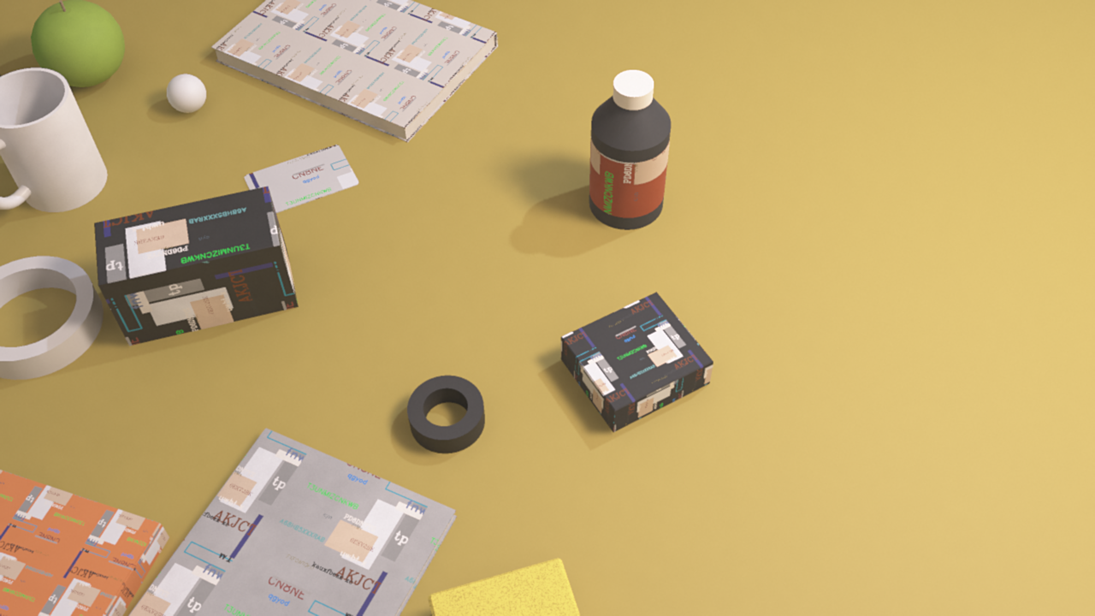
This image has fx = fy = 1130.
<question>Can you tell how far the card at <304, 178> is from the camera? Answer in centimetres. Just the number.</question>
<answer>96.6</answer>
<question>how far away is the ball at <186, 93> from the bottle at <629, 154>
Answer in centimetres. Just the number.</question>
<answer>41.0</answer>
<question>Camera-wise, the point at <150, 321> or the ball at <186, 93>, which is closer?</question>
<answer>point at <150, 321></answer>
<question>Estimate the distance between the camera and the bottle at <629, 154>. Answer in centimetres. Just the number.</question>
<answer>85.9</answer>
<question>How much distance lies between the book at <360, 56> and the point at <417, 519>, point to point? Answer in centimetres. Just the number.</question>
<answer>47.4</answer>
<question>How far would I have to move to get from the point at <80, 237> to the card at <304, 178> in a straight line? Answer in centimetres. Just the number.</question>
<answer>18.8</answer>
